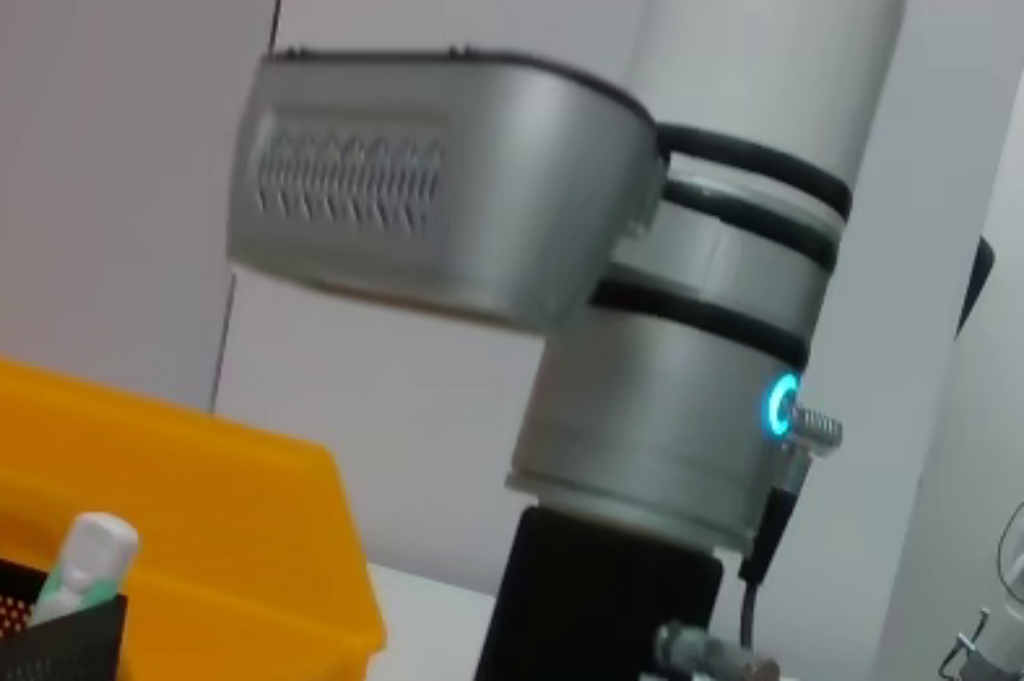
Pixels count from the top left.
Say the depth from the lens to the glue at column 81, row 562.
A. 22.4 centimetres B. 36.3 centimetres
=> B
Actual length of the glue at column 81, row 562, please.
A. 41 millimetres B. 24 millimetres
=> B
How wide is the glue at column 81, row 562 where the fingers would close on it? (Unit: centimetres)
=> 1.5 centimetres
